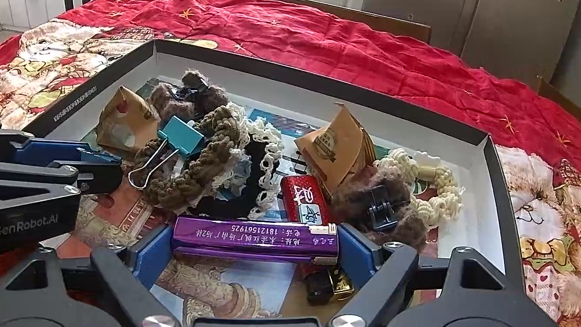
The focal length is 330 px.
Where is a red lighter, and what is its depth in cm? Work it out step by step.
Location: (305, 201)
Opposite edges: (284, 205), (323, 196)
Size in pixels = √((323 − 284)² + (205 − 196)²) = 40 px
True size ≈ 2.4 cm
Distance = focal length × true size ÷ size in pixels = 330 × 2.4 ÷ 40 = 19.8 cm
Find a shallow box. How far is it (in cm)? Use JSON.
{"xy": [492, 155], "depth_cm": 20.2}
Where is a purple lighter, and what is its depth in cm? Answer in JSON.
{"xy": [255, 240], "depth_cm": 13.2}
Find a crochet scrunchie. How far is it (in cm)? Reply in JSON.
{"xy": [209, 155], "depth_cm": 16.9}
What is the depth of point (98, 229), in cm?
16.9
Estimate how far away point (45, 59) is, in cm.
33.8
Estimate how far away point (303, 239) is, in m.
0.133
